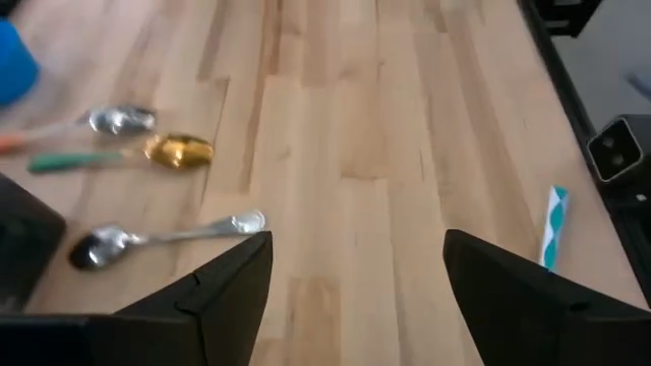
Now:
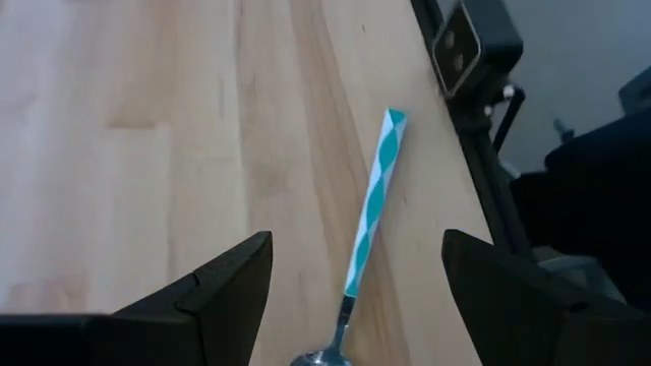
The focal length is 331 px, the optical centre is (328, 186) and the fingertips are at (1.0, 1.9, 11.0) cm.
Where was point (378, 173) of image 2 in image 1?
[551, 234]
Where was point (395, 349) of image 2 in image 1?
out of view
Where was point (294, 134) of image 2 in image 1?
[478, 199]
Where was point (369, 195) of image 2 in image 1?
[544, 250]
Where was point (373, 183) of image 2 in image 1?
[547, 241]
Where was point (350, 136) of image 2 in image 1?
[521, 204]
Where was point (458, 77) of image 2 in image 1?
[617, 171]
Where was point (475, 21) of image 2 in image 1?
[638, 135]
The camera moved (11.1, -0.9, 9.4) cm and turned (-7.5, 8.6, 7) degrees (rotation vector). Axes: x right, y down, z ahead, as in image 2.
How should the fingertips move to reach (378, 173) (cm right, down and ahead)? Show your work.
In image 1: (551, 234)
Lens distortion: small
With the camera's turn undone = (551, 234) rotated by (7.5, -8.6, -7) degrees = (485, 166)
Disparity in x = 485 - 378 = 107 px
Pixels from centre = 485 - 328 = 157 px
Depth = (focal length · move right - pixels from centre · move ahead) / disparity = (331 · 11.1 - 157 · 9.4) / 107 = (3674.1 - 1475.8) / 107 = 2198.3 / 107 = 20.5 cm
Right of the camera = (x - centre x) · depth / focal length = (378 - 328) · 20.5 / 331 = 3.1 cm
Down from the camera = (y - centre y) · depth / focal length = (173 - 186) · 20.5 / 331 = -0.8 cm
From the fingertips = (right, down, depth) - fingertips = (3.1, -0.8, 20.5) - (1.0, 1.9, 11.0) = (2.1, -2.7, 9.5) cm
Between the fingers? no
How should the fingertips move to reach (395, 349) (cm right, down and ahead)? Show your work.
In image 1: out of view, so can't triangulate
Depth ≈ 17.3 cm
Right of the camera = (x - centre x) · depth / focal length = (395 - 328) · 17.3 / 331 = 3.5 cm
Down from the camera = (y - centre y) · depth / focal length = (349 - 186) · 17.3 / 331 = 8.5 cm
From the fingertips = (right, down, depth) - fingertips = (3.5, 8.5, 17.3) - (1.0, 1.9, 11.0) = (2.5, 6.6, 6.3) cm
Between the fingers? no
